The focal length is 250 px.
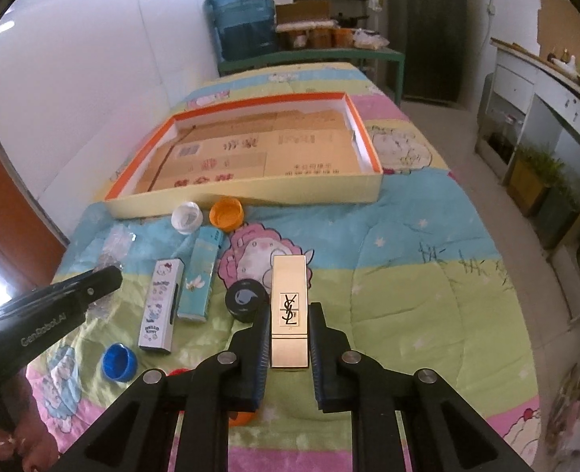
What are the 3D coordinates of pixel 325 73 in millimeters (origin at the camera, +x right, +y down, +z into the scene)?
(95, -433, 550)

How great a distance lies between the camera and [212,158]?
29.1cm

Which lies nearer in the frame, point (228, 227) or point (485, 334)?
point (485, 334)

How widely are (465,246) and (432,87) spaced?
85.63 inches

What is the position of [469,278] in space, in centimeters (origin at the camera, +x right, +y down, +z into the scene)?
(14.2, 3.2, 15.6)

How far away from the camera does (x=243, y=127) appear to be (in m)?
0.34

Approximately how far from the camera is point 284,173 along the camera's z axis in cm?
25.7

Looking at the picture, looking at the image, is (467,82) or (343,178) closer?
(343,178)

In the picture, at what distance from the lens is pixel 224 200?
220mm

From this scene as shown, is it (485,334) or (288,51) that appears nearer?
(485,334)

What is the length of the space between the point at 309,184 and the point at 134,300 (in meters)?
0.18

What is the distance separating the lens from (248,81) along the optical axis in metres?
0.57

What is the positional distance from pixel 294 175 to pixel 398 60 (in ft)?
3.41

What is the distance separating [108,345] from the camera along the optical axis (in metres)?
0.15

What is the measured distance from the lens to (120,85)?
13.14 inches

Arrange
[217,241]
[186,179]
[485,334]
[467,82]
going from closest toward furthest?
[485,334] → [217,241] → [186,179] → [467,82]

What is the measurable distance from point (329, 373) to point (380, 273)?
0.12m

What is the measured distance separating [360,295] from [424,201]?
12.2 centimetres

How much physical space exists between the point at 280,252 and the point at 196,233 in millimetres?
84

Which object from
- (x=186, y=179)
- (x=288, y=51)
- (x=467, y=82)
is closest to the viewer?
(x=186, y=179)

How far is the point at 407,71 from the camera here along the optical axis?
4.930ft

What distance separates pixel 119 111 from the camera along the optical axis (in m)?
0.35

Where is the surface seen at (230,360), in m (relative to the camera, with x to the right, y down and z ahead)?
(-0.020, 0.042, 0.074)
